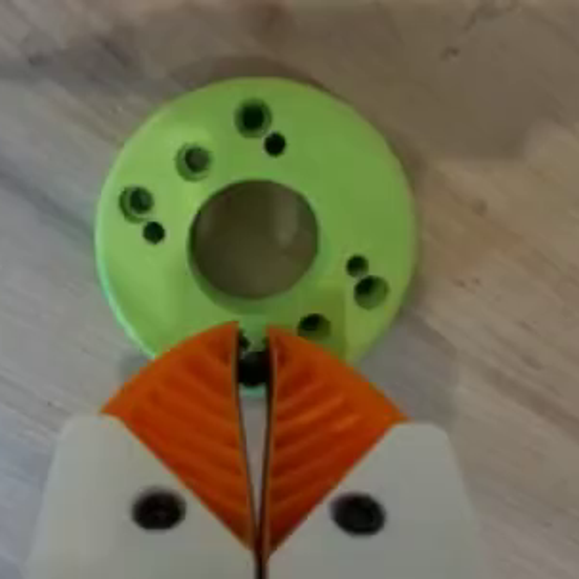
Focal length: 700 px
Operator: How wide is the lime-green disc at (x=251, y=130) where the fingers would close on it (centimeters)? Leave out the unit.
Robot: 8.9
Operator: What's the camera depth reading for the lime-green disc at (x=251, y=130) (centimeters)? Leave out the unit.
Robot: 19.6
